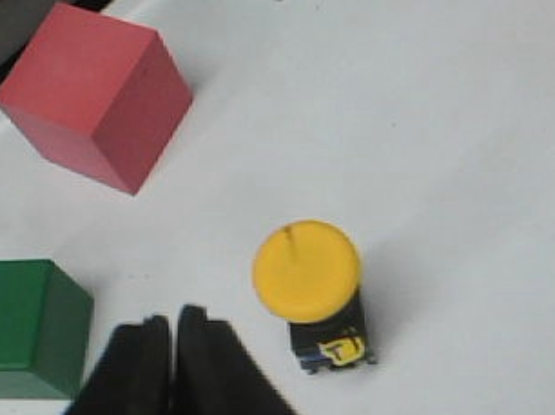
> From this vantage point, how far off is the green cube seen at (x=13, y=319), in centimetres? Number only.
36.5
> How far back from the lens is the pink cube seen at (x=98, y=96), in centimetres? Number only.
39.3
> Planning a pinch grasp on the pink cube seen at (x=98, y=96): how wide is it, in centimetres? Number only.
8.0
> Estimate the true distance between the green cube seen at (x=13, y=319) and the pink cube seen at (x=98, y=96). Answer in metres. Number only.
0.103
